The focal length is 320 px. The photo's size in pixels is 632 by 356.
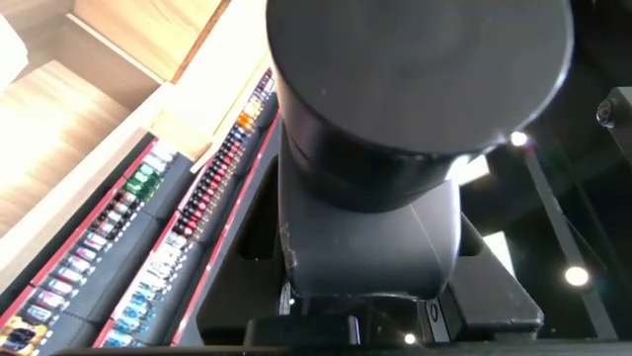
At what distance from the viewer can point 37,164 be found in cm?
58.1

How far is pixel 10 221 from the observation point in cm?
51.0
